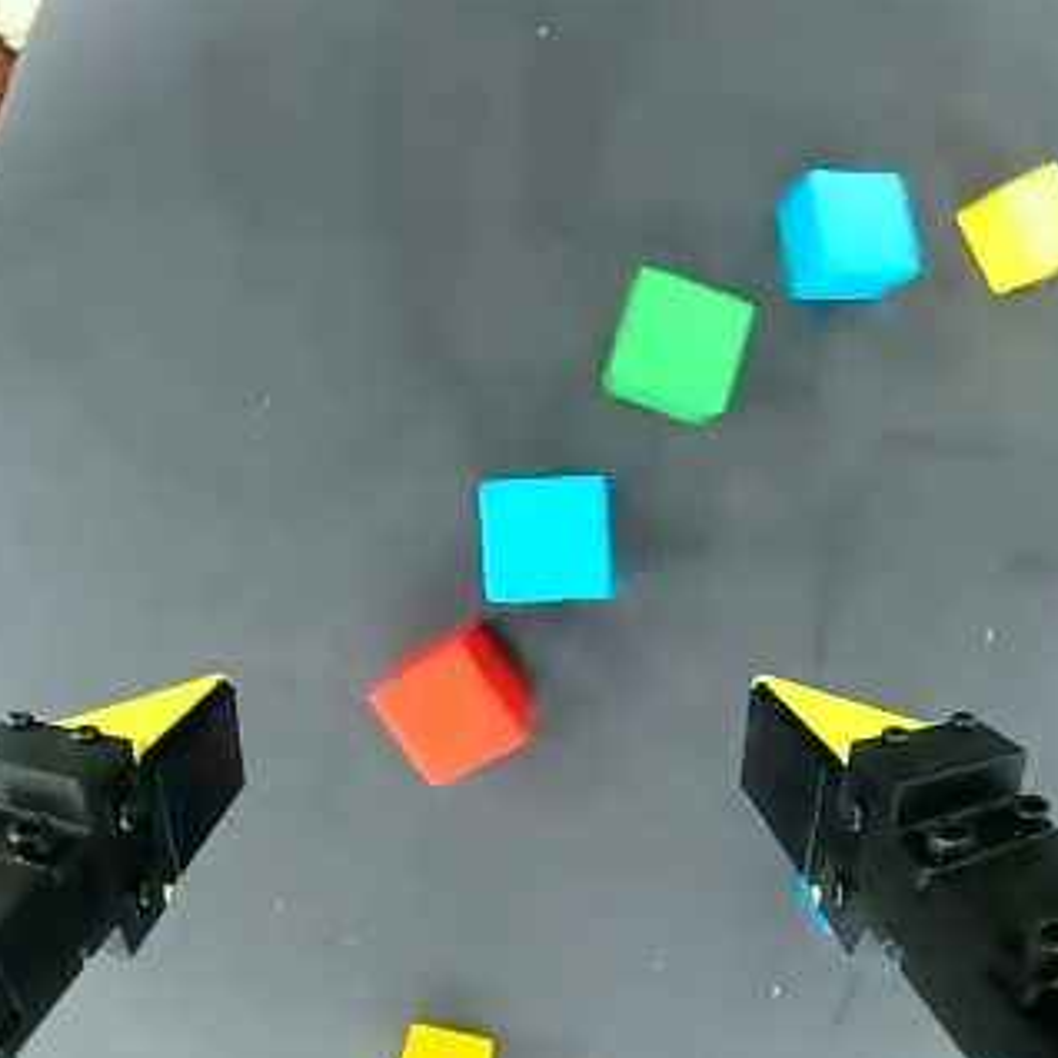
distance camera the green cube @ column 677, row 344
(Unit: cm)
17 cm
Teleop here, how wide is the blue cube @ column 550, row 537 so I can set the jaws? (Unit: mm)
31 mm
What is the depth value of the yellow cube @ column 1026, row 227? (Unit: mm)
163 mm
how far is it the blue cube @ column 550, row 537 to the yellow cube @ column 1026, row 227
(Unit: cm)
17 cm
